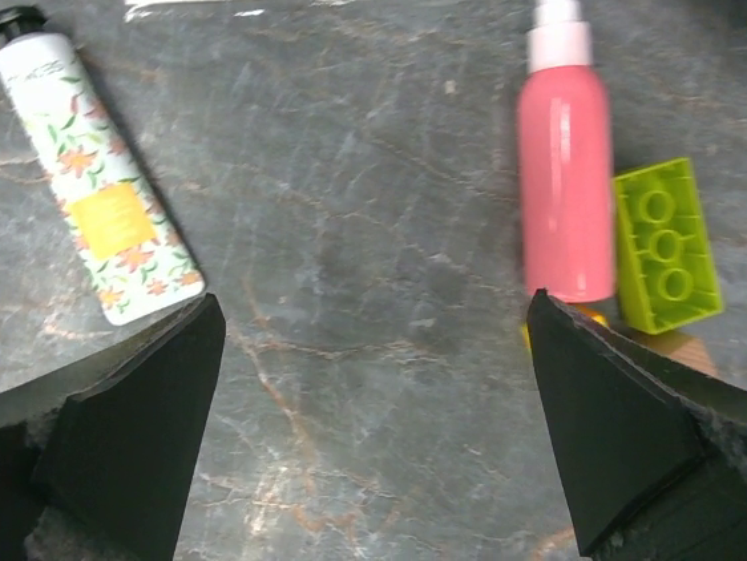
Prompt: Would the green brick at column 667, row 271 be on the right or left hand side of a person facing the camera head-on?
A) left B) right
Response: A)

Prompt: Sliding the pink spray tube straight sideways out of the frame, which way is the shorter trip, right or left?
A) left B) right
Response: B)

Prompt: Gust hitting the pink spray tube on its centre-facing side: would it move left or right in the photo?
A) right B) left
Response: A)

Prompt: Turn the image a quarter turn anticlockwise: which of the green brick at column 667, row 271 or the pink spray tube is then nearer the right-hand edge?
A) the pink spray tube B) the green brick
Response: B)

